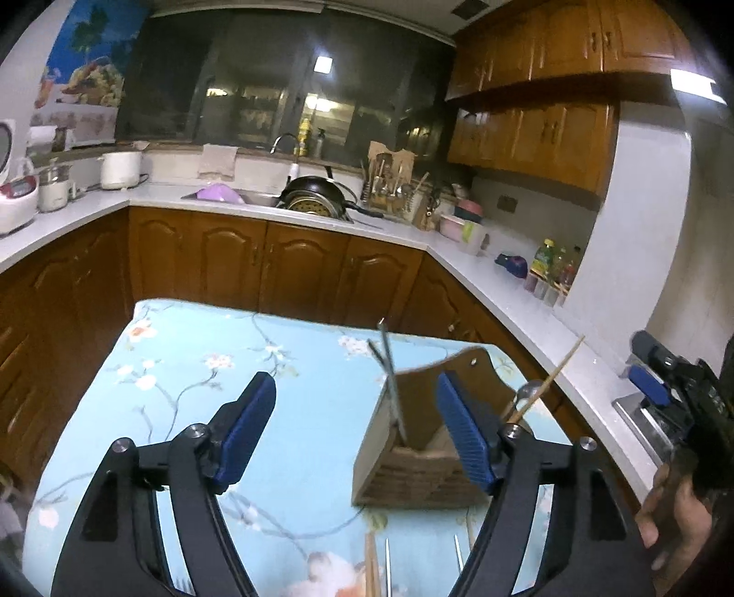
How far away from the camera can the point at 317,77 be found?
54.18 inches

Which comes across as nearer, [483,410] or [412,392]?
[483,410]

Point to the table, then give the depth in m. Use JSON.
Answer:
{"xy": [182, 368], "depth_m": 0.343}

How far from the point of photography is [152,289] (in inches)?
45.25

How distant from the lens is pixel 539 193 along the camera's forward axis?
1184mm

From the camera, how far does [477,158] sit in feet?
4.31

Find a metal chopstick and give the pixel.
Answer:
(389,372)

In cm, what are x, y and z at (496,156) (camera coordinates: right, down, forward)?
(71.6, -72.5, 115.3)

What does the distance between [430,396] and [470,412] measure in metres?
0.17

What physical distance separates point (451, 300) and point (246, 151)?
1.36 meters

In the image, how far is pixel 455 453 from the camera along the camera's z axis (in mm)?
197

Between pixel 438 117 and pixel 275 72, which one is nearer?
pixel 275 72

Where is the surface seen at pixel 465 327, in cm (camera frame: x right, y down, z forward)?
(37.3, 8.6, 89.3)

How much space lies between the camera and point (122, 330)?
106.2cm

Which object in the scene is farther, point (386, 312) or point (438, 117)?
point (438, 117)

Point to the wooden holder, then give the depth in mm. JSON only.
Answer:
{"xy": [414, 452], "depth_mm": 196}

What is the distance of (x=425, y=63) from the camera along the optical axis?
138.2 centimetres

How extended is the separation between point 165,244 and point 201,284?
26.1cm

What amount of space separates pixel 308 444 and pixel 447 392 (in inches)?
10.11

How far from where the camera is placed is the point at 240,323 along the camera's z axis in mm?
473
